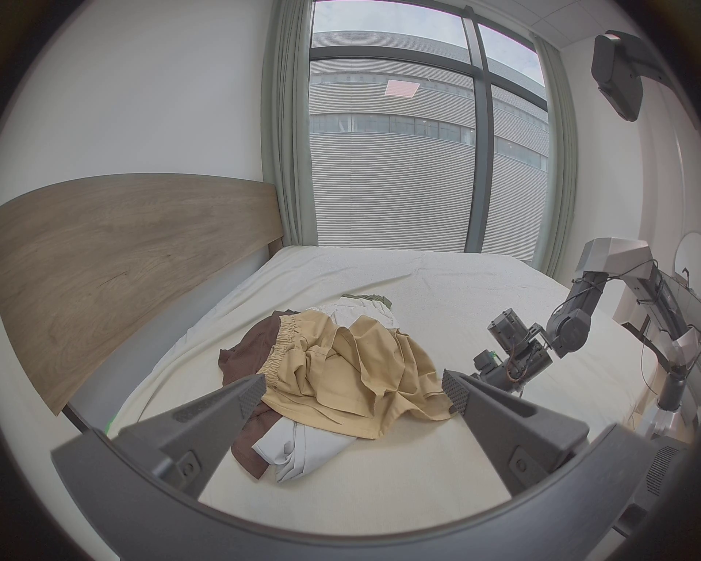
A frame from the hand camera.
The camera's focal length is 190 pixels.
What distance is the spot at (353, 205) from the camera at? ~142.9 centimeters
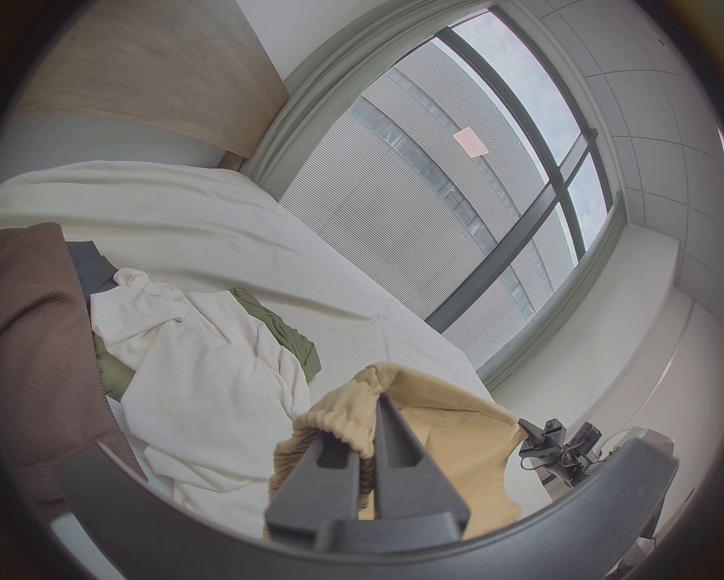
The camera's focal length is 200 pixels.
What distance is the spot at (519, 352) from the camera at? ~141.5 centimeters
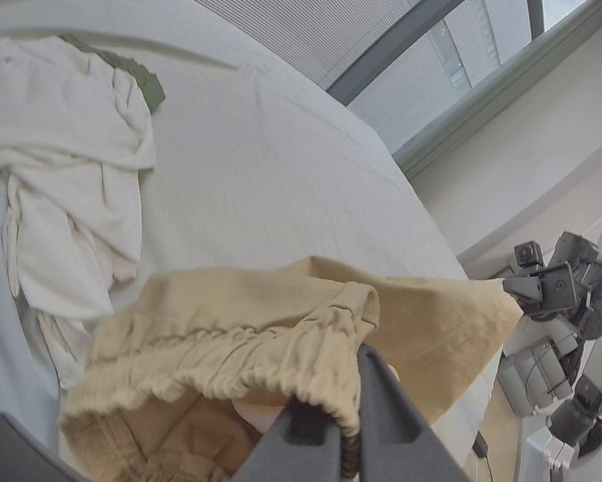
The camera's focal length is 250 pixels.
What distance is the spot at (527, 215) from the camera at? ~161.6 centimeters
